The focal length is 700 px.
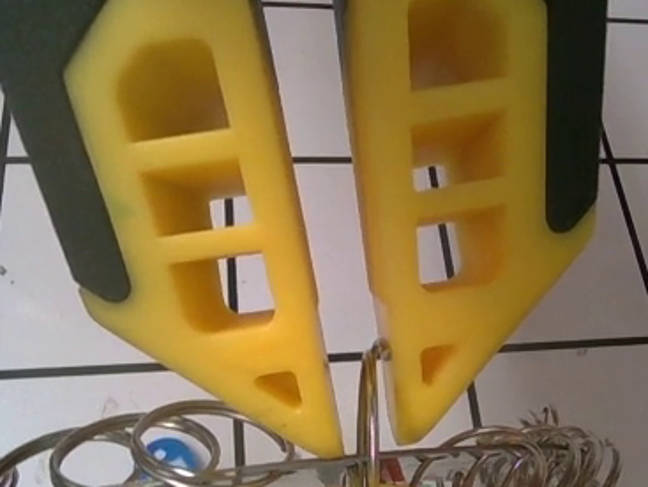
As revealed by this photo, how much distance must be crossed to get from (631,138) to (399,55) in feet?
1.12

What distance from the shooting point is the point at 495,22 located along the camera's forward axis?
0.242 ft

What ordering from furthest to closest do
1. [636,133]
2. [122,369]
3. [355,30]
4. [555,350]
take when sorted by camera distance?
[636,133] → [555,350] → [122,369] → [355,30]

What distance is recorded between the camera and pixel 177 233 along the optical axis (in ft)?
0.27

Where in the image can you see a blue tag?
(165, 457)

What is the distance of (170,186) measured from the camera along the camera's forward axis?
82mm

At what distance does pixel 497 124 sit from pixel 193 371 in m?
0.05

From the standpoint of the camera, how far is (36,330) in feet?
0.93

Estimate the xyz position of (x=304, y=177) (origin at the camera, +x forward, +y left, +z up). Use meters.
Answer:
(0.334, 0.009, 0.031)

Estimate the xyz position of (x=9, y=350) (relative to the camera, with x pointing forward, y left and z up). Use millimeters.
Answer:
(279, 125, -43)

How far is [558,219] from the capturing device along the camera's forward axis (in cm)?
8.1

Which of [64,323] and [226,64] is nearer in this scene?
[226,64]

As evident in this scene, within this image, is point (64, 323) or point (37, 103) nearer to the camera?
point (37, 103)

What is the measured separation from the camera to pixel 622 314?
0.32m

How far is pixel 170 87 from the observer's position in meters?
0.08

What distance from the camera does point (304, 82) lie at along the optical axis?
36.0cm

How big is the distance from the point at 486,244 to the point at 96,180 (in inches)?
1.80

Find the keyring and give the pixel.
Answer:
[537, 473]
